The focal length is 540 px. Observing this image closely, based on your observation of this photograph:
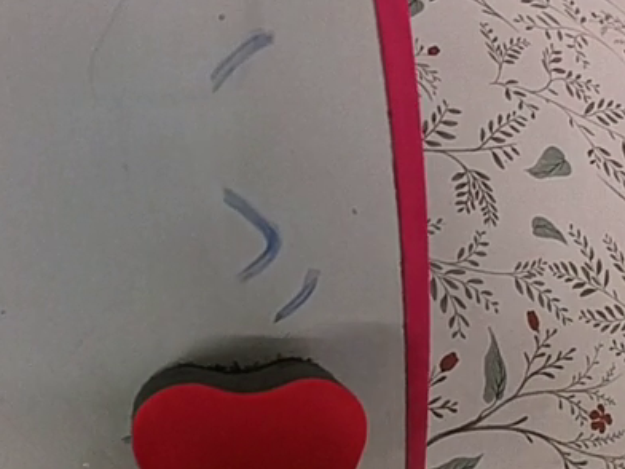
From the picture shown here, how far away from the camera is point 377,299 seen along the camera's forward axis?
0.104 metres

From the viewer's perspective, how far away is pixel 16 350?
0.078 m

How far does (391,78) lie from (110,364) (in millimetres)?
67

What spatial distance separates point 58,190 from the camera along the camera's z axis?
0.071 meters

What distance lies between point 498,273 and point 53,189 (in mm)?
217

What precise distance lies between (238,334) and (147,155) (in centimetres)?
3.6

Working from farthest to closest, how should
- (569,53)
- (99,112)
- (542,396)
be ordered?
(569,53) > (542,396) > (99,112)

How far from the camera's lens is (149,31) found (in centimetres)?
6.8

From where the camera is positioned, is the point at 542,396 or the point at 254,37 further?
the point at 542,396

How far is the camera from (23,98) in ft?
0.210

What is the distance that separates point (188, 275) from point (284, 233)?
1.7 cm

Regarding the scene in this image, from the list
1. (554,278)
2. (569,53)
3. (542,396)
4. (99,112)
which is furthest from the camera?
(569,53)

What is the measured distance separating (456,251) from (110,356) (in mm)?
189

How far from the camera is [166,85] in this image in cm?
7.2

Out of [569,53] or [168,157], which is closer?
[168,157]

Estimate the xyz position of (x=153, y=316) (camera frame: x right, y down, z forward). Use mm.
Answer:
(-26, 14, 86)

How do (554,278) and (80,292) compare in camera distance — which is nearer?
(80,292)

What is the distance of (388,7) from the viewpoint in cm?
8.1

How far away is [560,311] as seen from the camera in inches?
9.76

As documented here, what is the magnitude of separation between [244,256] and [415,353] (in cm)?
4.8

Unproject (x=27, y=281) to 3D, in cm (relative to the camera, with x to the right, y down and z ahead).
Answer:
(-4.3, 0.7, 7.4)

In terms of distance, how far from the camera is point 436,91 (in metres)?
0.274

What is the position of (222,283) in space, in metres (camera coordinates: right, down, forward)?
(-0.015, 0.008, 0.089)
